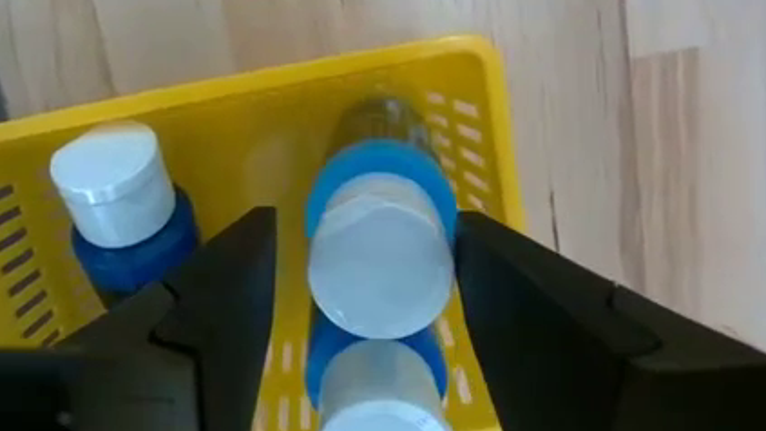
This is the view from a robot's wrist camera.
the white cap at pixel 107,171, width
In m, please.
0.026 m

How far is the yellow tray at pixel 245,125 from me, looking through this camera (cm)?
20.4 cm

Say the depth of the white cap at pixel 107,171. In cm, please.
14.5 cm

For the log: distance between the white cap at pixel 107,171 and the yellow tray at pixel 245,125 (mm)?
66 mm

